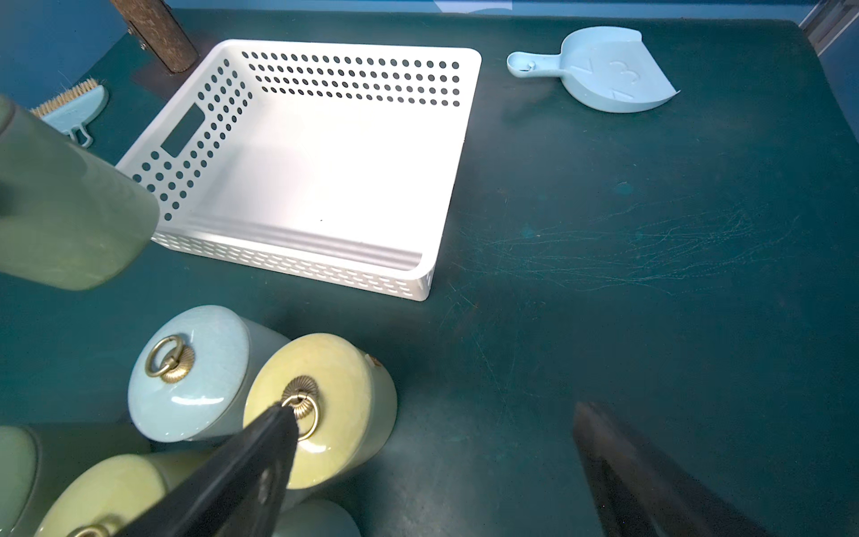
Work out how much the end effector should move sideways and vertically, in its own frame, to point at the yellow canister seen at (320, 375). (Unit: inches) The gripper should go 2.7 inches left and 2.2 inches down.
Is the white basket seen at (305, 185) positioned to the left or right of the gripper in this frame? Left for the white basket seen at (305, 185).
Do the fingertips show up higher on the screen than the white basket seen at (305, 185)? No.
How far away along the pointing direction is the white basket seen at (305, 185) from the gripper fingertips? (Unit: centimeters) 31.1 centimeters or so.
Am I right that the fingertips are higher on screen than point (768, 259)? No.
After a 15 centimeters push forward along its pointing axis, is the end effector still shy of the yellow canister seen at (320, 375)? No
